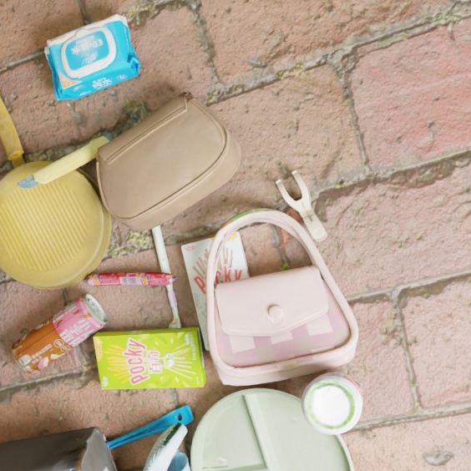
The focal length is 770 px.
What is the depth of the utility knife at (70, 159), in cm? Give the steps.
Opposite edges: (22, 188), (112, 137)
True size across the line of sight ≈ 15.2 cm
Apparent size = √((112 - 22)² + (188 - 137)²) = 103 px
Depth = focal length · true size / apparent size = 770 · 15.2 / 103 = 113.6 cm
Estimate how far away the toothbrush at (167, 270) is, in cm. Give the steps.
Opposite edges: (156, 226), (176, 328)
True size across the line of sight ≈ 15.3 cm
Apparent size = √((176 - 156)² + (328 - 226)²) = 104 px
Depth = focal length · true size / apparent size = 770 · 15.3 / 104 = 113.3 cm
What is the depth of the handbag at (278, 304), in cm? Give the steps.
Opposite edges: (270, 208), (270, 383)
True size across the line of sight ≈ 23.5 cm
Apparent size = 383 - 208 = 175 px
Depth = focal length · true size / apparent size = 770 · 23.5 / 175 = 103.4 cm
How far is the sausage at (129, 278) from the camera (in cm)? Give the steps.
Opposite edges: (85, 279), (174, 279)
True size across the line of sight ≈ 13.2 cm
Apparent size = 174 - 85 = 89 px
Depth = focal length · true size / apparent size = 770 · 13.2 / 89 = 114.2 cm
